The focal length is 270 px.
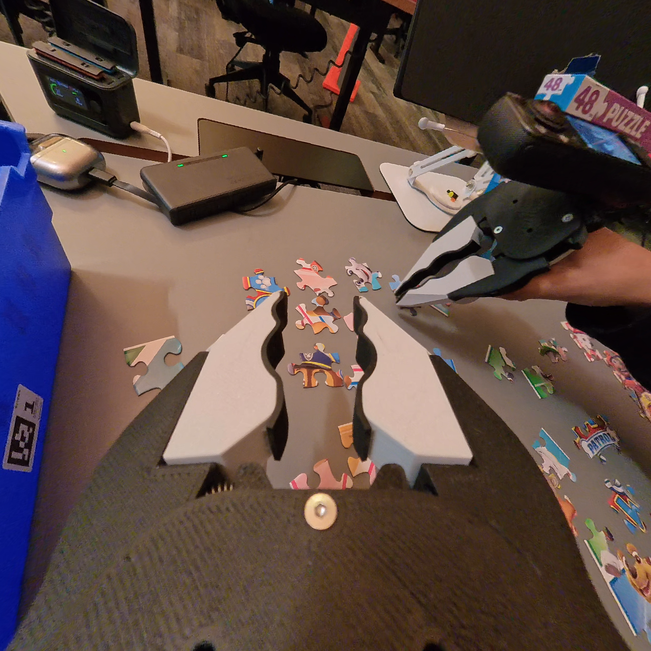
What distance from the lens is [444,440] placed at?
6.7cm

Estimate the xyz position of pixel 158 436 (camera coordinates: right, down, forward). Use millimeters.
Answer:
(-41, 27, 67)

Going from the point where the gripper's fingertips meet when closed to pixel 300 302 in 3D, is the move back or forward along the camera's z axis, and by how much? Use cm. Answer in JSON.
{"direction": "forward", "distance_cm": 12.6}

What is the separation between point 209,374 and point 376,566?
6.5 centimetres

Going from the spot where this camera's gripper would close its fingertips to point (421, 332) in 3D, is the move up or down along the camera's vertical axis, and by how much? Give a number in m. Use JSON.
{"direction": "down", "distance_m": 0.022}

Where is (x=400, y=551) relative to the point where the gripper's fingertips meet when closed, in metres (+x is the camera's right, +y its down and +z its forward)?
(0.012, 0.052, -0.107)

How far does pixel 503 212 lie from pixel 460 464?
22.4 cm

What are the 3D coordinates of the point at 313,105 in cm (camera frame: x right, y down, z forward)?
(-9.6, -170.3, 211.9)

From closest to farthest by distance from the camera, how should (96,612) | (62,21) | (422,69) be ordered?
(96,612), (422,69), (62,21)

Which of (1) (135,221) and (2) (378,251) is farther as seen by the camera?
(2) (378,251)

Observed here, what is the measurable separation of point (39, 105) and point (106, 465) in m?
0.438

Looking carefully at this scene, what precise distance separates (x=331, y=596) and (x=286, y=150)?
0.481m

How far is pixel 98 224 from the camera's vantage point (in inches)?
9.71

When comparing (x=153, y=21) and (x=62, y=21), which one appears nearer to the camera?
(x=62, y=21)

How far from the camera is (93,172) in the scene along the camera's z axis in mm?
253

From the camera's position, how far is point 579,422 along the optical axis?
12.80 inches

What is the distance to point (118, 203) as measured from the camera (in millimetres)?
265

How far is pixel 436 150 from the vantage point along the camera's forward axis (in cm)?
247.0

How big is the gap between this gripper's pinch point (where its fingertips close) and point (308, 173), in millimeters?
322

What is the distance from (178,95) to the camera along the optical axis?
387 millimetres

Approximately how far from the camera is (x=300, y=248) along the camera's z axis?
0.318 meters

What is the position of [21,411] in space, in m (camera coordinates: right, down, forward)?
(-0.156, 0.044, 0.140)

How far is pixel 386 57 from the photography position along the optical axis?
11.447 feet

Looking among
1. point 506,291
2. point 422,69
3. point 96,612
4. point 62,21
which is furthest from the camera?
point 62,21

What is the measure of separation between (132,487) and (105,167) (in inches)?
13.24

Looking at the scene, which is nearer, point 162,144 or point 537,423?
point 537,423

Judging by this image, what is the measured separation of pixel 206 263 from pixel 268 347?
8.00 inches
